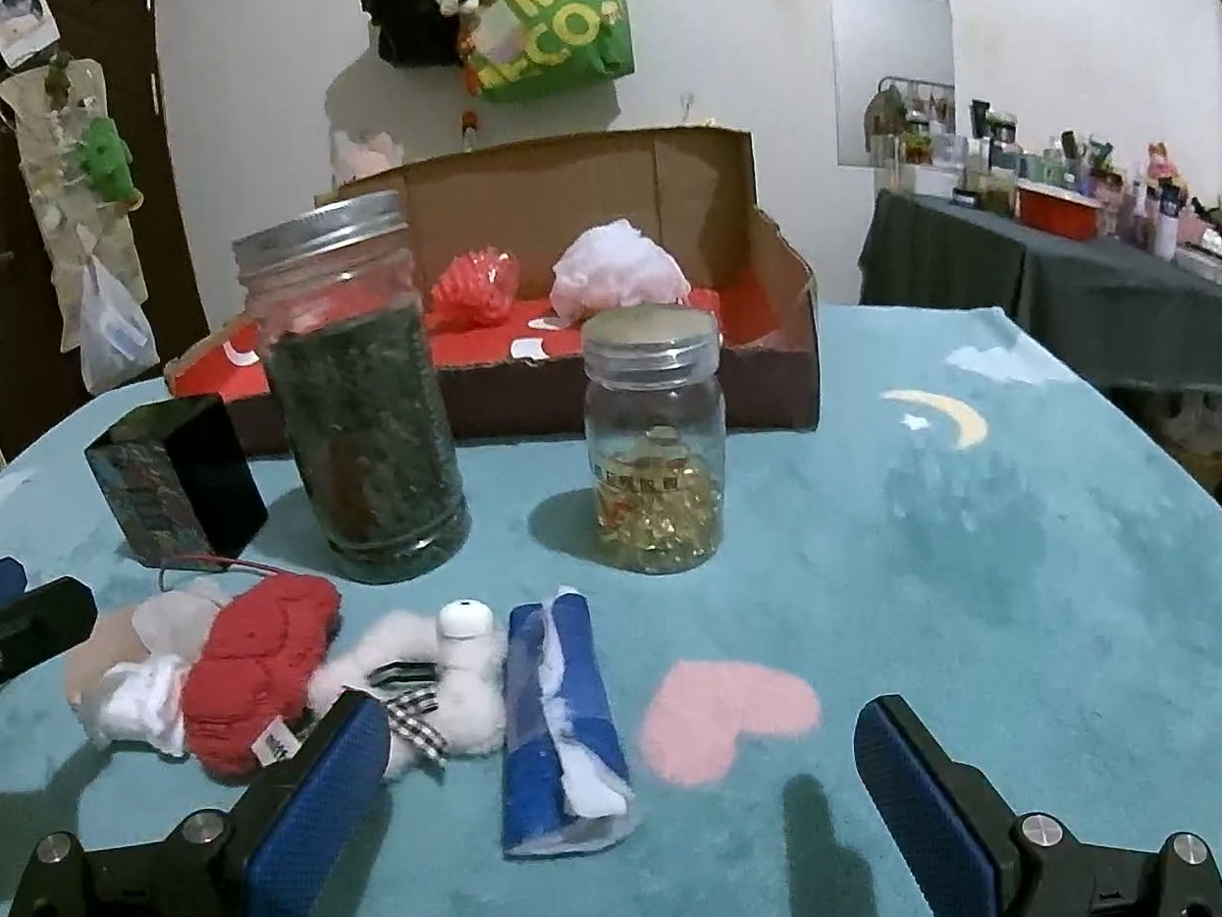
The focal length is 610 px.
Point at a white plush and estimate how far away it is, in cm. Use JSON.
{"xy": [450, 691], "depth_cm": 14.1}
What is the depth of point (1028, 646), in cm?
14.6
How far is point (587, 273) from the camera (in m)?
0.372
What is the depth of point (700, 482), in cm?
17.8
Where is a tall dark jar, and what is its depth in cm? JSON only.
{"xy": [359, 397], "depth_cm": 16.2}
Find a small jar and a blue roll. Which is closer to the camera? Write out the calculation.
Small jar: pixel (654, 456), depth ≈ 16.9 cm
Blue roll: pixel (565, 721), depth ≈ 12.6 cm
Comparison: 12.6 < 16.9
Answer: blue roll
